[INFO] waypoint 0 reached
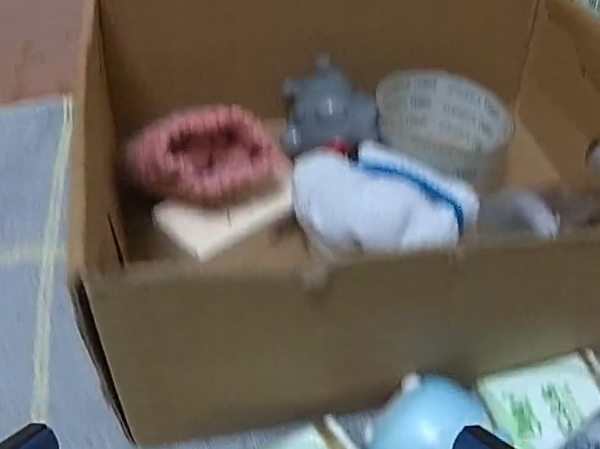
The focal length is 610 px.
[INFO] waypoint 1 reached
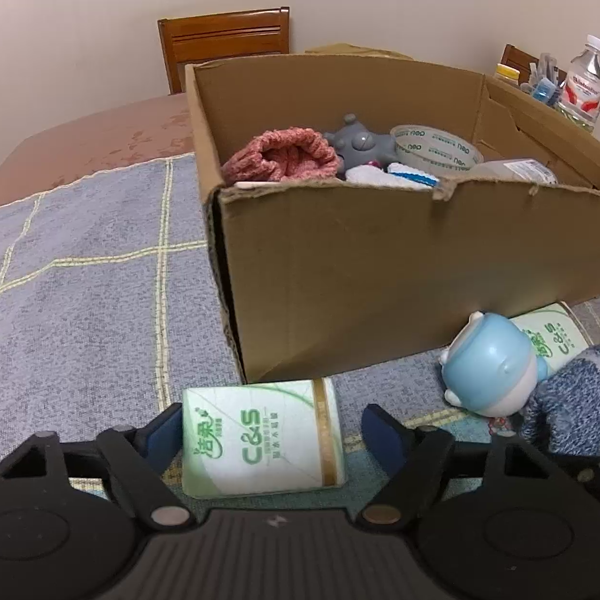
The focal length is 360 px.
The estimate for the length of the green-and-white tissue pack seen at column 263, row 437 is 6.2 cm.
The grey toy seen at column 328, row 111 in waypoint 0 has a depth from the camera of 31.0 cm.
